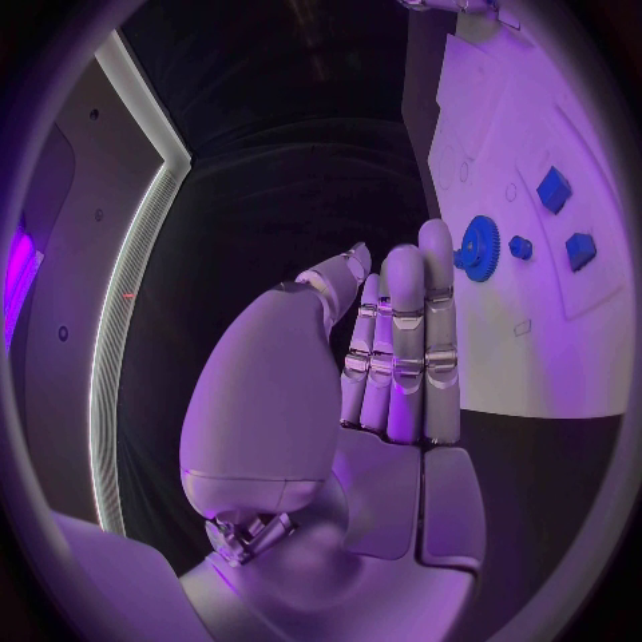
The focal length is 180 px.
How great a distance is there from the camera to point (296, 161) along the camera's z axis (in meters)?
0.830

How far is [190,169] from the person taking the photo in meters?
1.203

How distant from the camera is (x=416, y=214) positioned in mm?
626

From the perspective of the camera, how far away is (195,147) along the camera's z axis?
122.2 centimetres

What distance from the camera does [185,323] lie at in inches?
28.37

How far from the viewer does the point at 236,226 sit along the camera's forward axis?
78.7 centimetres

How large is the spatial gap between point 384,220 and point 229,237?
0.708m

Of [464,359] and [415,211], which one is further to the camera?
[415,211]

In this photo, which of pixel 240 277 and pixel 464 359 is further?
pixel 240 277

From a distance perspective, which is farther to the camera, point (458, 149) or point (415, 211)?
point (415, 211)

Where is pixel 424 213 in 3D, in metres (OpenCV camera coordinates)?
(0.417, -0.353, 0.625)

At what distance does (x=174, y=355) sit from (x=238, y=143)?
4.270 ft

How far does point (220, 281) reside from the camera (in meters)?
0.723

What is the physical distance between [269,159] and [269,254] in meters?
0.596

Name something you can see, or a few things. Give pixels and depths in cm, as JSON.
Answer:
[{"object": "blue gear", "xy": [478, 246], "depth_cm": 14.1}]

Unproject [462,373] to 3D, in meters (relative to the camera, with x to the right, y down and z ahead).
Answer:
(0.183, 0.056, 0.193)

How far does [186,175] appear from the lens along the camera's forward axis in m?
1.176

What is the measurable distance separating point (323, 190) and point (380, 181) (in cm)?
26.1
